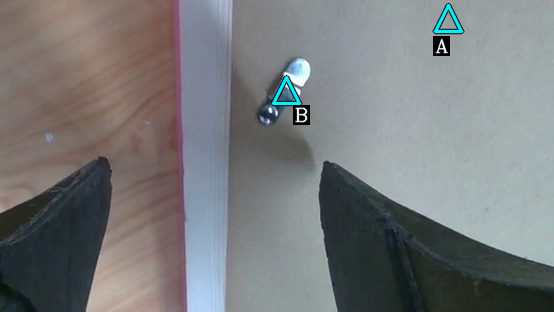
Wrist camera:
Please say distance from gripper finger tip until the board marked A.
9.4 cm
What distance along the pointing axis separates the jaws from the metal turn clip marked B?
2.4 cm
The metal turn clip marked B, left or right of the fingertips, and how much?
2.5 cm to the right
